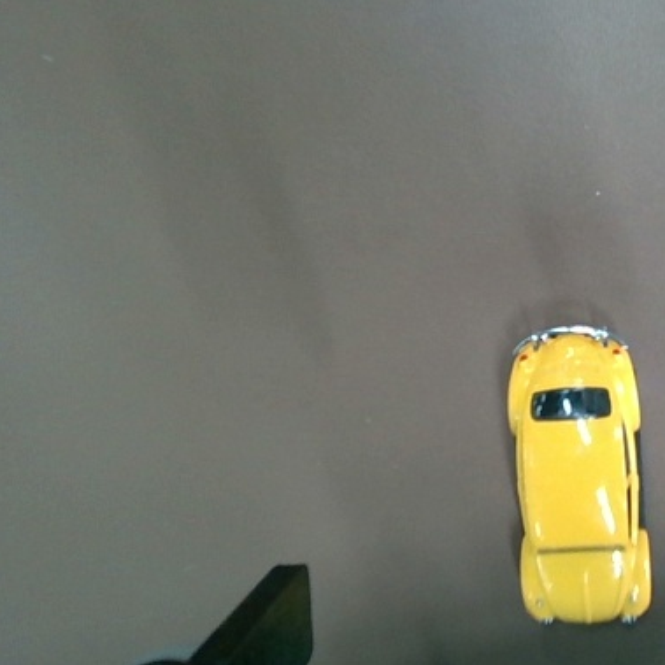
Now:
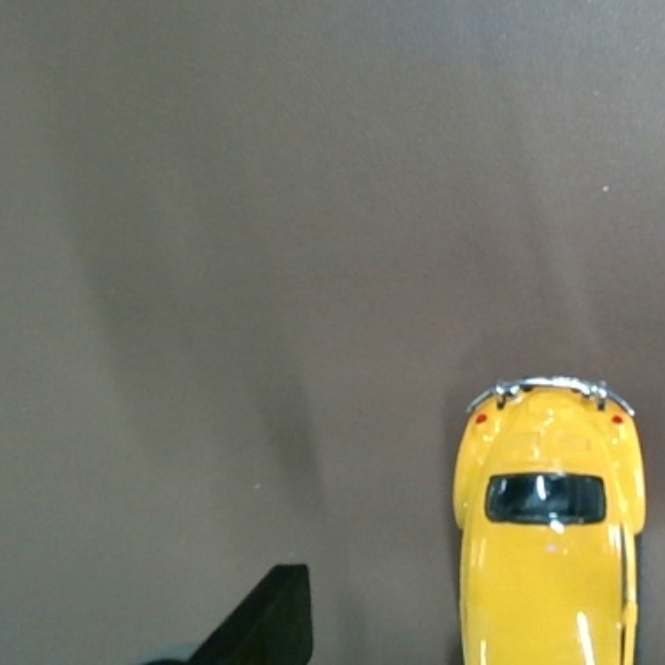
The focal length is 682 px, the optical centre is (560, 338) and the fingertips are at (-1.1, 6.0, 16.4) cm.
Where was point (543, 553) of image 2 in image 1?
[571, 440]
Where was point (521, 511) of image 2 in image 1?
[555, 413]
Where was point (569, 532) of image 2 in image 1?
[588, 424]
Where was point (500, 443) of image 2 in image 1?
[538, 371]
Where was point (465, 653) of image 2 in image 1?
[523, 517]
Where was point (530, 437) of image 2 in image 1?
[558, 366]
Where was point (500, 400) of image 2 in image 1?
[535, 345]
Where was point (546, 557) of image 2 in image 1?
[573, 442]
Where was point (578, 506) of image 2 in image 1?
[592, 407]
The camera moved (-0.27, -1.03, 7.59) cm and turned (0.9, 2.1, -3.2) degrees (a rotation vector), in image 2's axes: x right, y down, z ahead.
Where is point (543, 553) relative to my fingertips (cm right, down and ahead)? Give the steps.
In image 1: (571, 440)
Lens distortion: small
Without the rotation = (571, 440) rotated by (-0.9, -2.1, 3.2) degrees = (540, 451)
Shift in y = 451 - 553 = -102 px
Pixels from centre = 451 - 338 = 113 px
Depth = (focal length * move down - pixels from centre * move ahead) / shift = (682 * (-1.03) - 113 * 7.59) / (-102) = (-702.46 - 857.67) / (-102) = -1560.13 / (-102) = 15.3 cm
Right of the camera = (x - centre x) * depth / focal length = (543 - 560) * 15.3 / 682 = -0.4 cm
Down from the camera = (y - centre y) * depth / focal length = (553 - 338) * 15.3 / 682 = 4.8 cm
Offset = (right, down, depth) - fingertips = (-0.4, 4.8, 15.3) - (-1.1, 6.0, 16.4) = (0.7, -1.2, -1.1) cm
Would the fingertips close on that exact spot? maybe
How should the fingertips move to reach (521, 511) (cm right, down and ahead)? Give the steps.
In image 1: (555, 413)
Lens distortion: small
Without the rotation = (555, 413) rotated by (-0.9, -2.1, 3.2) degrees = (525, 423)
Shift in y = 423 - 511 = -88 px
Pixels from centre = 423 - 338 = 85 px
Depth = (focal length * move down - pixels from centre * move ahead) / shift = (682 * (-1.03) - 85 * 7.59) / (-88) = (-702.46 - 645.15) / (-88) = -1347.61 / (-88) = 15.3 cm
Right of the camera = (x - centre x) * depth / focal length = (521 - 560) * 15.3 / 682 = -0.9 cm
Down from the camera = (y - centre y) * depth / focal length = (511 - 338) * 15.3 / 682 = 3.9 cm
Offset = (right, down, depth) - fingertips = (-0.9, 3.9, 15.3) - (-1.1, 6.0, 16.4) = (0.2, -2.1, -1.1) cm
Would the fingertips close on that exact spot? no
